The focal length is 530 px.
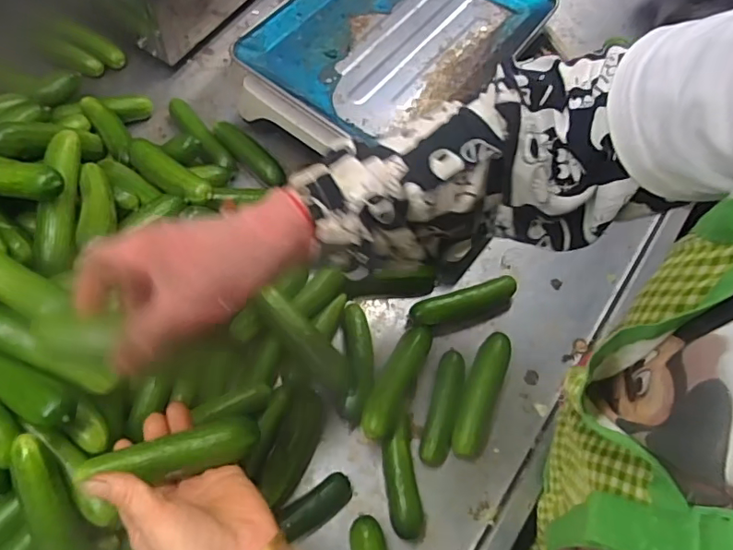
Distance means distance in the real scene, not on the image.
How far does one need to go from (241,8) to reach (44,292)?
19.58 inches

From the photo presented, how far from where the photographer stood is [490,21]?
626mm

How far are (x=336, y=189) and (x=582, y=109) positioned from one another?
15.6 cm

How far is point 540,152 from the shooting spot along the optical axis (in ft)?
1.128

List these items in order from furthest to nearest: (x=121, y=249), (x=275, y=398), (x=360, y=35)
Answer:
(x=360, y=35), (x=275, y=398), (x=121, y=249)

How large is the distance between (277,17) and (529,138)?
375 mm

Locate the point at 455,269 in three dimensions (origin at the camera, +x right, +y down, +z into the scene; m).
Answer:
(0.097, -0.007, 0.599)

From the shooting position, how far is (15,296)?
0.399 m

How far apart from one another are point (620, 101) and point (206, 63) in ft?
1.807

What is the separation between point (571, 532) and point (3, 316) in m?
0.425

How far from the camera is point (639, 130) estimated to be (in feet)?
0.980

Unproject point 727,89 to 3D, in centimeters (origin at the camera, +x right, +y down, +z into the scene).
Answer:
(16.7, -8.6, 25.9)

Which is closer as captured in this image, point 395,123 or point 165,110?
point 395,123

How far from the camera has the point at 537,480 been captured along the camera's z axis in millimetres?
506

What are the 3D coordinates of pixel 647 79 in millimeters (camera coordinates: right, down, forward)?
(148, -103, 293)

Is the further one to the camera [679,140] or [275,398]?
[275,398]

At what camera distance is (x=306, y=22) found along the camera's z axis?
1.965 ft

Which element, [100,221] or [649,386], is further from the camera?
[100,221]

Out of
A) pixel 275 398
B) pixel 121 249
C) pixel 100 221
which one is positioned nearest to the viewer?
pixel 121 249

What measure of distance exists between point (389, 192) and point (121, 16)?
53.0 centimetres

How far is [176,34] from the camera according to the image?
684 mm

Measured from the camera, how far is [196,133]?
2.061 ft

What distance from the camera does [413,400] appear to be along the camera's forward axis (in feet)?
1.779
